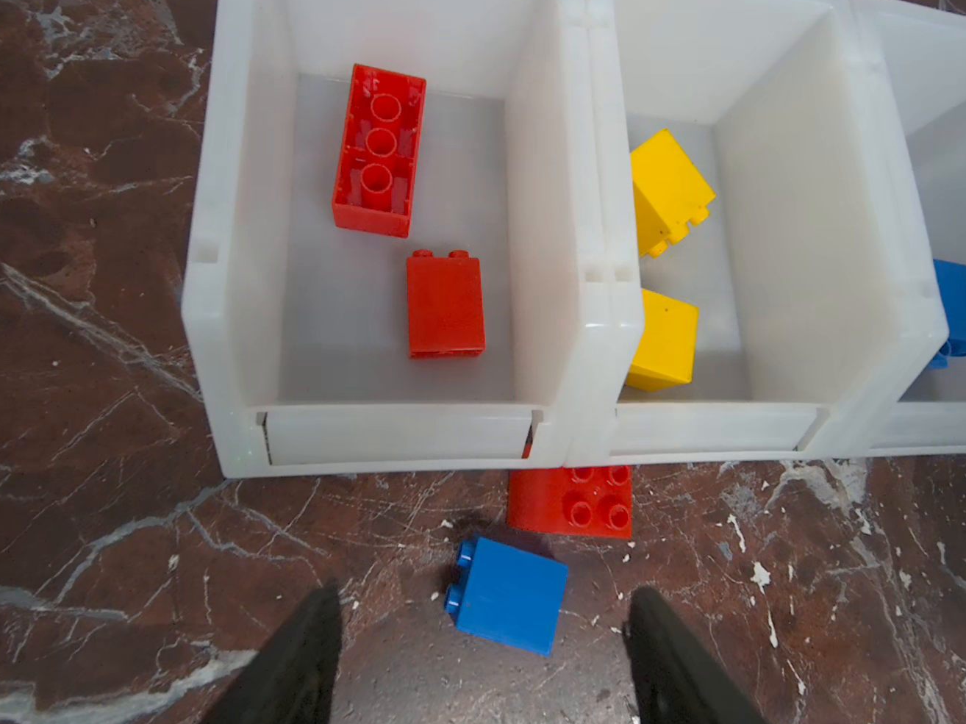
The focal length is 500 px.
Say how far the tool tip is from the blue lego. My estimate: 0.108 m.
